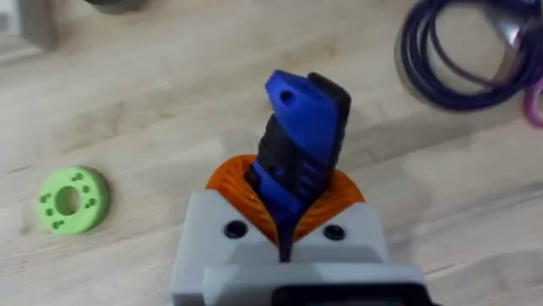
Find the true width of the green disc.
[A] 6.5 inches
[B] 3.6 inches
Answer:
[B] 3.6 inches
